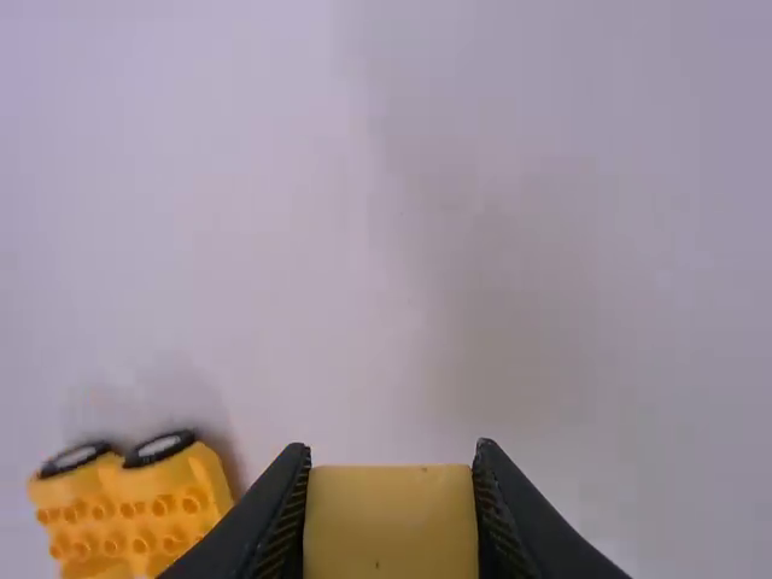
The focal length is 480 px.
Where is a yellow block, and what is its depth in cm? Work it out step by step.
Pixel: (379, 521)
Opposite edges: (305, 522), (475, 522)
Apparent size = 475 - 305 = 170 px
Real size ~ 3.0 cm
Distance from the camera = focal length * real size / apparent size = 480 * 3.0 / 170 = 8.5 cm
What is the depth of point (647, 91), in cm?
13.4
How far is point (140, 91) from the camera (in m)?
0.178
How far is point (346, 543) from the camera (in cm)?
8.0
